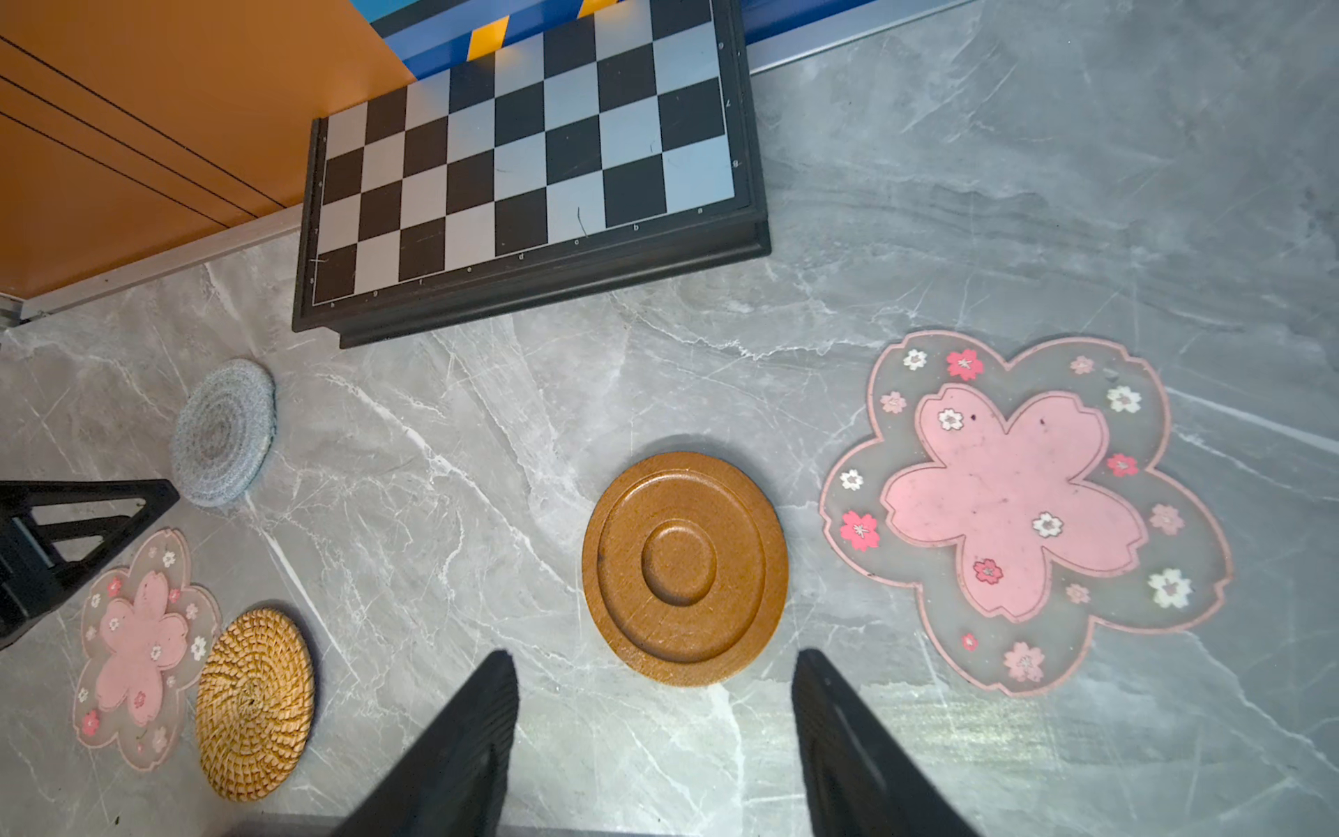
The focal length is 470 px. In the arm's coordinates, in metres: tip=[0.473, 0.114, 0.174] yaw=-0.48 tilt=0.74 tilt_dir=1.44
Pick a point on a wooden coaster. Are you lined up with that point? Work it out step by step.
Wooden coaster: at (685, 568)
Spot straight below the gripper: (740, 579)
Offset right in the image ~ -0.029 m
Offset up in the image ~ 0.004 m
Image right, in the arm's axes = (cos(yaw), sin(yaw)) = (cos(-0.48), sin(-0.48)) = (0.887, -0.462)
Image up, in the arm's axes = (-sin(yaw), cos(yaw)) = (0.462, 0.887)
Move = offset right * image right + offset up * image up = -0.029 * (0.887, -0.462) + 0.004 * (0.462, 0.887) = (-0.024, 0.017) m
Goal = tip + move = (0.473, 0.114) + (-0.024, 0.017) = (0.449, 0.131) m
Length of the move = sqrt((-0.024)**2 + 0.017**2) = 0.029 m
Lined up (within 0.02 m)? 0.029 >= 0.02, so no
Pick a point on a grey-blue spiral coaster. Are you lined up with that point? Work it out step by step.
Grey-blue spiral coaster: at (225, 423)
Spot straight below the gripper: (740, 579)
Offset right in the image ~ -0.393 m
Offset up in the image ~ 0.099 m
Image right, in the arm's axes = (cos(yaw), sin(yaw)) = (cos(-0.48), sin(-0.48)) = (0.887, -0.462)
Image up, in the arm's axes = (-sin(yaw), cos(yaw)) = (0.462, 0.887)
Move = offset right * image right + offset up * image up = -0.393 * (0.887, -0.462) + 0.099 * (0.462, 0.887) = (-0.303, 0.269) m
Goal = tip + move = (0.473, 0.114) + (-0.303, 0.269) = (0.170, 0.383) m
Length of the move = sqrt((-0.303)**2 + 0.269**2) = 0.405 m
Lined up (within 0.02 m)? 0.405 >= 0.02, so no
